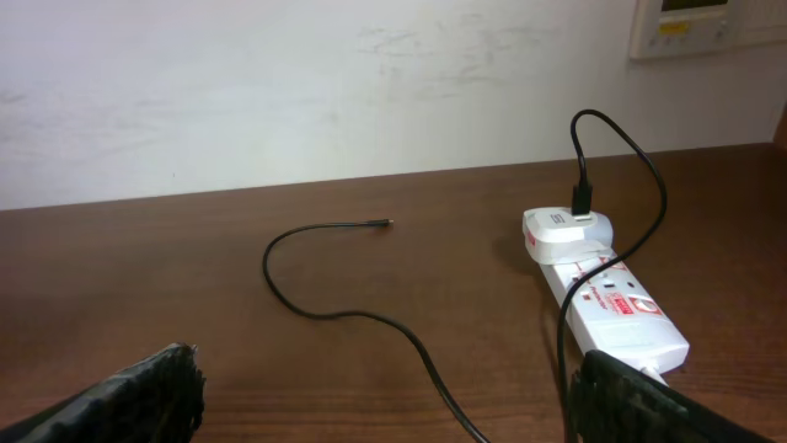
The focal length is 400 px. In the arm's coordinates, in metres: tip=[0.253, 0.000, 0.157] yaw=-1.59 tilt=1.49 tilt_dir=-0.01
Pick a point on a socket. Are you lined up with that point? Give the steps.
Socket: at (621, 313)
Spot straight below the gripper: below the image
Error right in the image ≈ 0.156 m
Error up in the image ≈ 0.158 m
Image right, in the arm's axes = (cos(yaw), sin(yaw)) = (cos(-1.59), sin(-1.59)) = (-0.019, -1.000)
Image up, in the arm's axes = (-sin(yaw), cos(yaw)) = (1.000, -0.019)
Move = error right * image right + error up * image up = 0.156 * (-0.019, -1.000) + 0.158 * (1.000, -0.019) = (0.155, -0.159) m
Goal = tip + move = (0.253, 0.000) + (0.155, -0.159) = (0.408, -0.159) m
Distance to move = sqrt(0.155^2 + (-0.159)^2) = 0.222 m
Lined up (within 0.02 m)? 0.222 >= 0.02, so no
